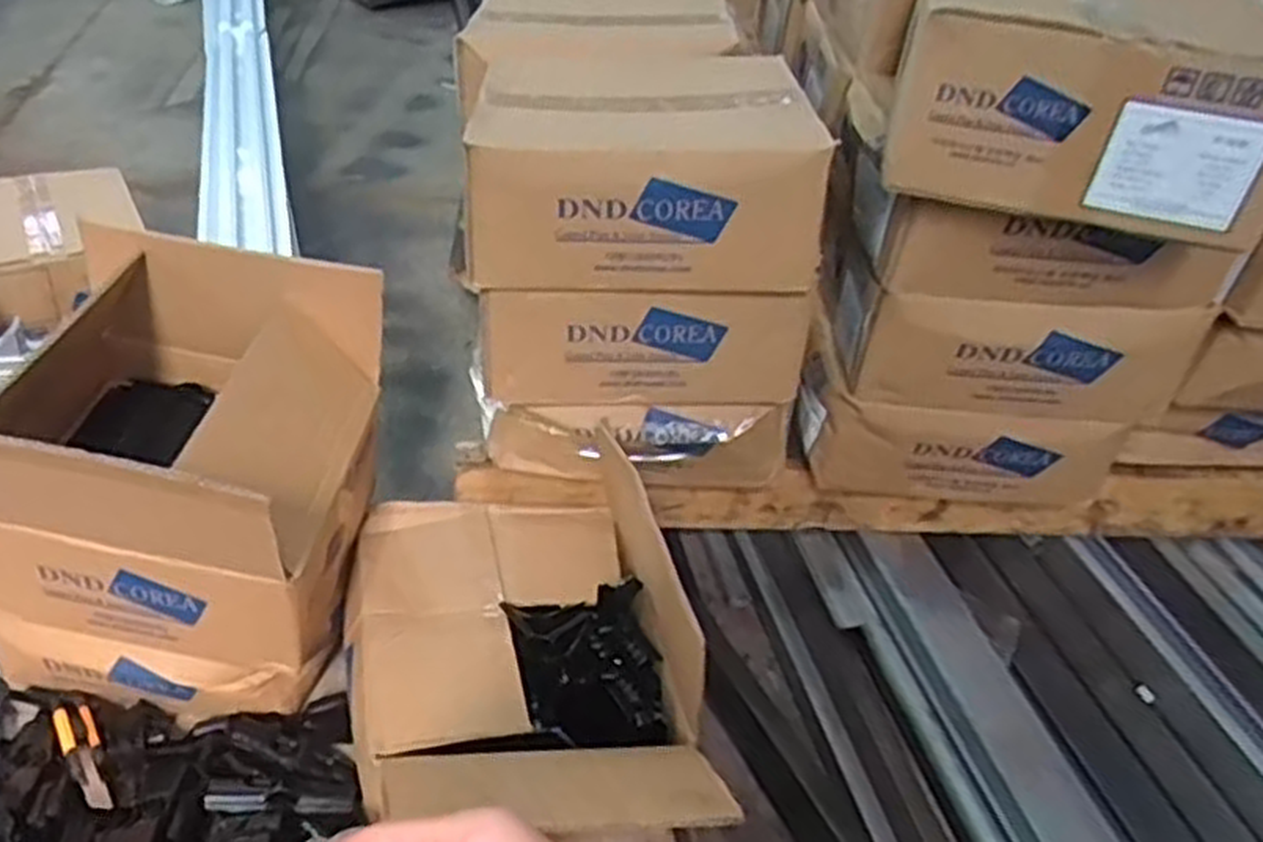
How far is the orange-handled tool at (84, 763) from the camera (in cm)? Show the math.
Edge pixels: (67, 704), (104, 810)
Actual span parallel to the image plane: about 10.0 cm
Span in the image = sqrt((104 - 67)^2 + (810 - 704)^2) = 112 px
Focal length: about 970 px
Distance = focal length * actual span / span in the image = 970 * 10.0 / 112 = 86.6 cm
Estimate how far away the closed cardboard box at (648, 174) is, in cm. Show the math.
Edge pixels: (465, 174), (829, 174)
Actual span parallel to the image plane: about 35.5 cm
Span in the image = 829 - 465 = 364 px
Distance = focal length * actual span / span in the image = 970 * 35.5 / 364 = 94.6 cm
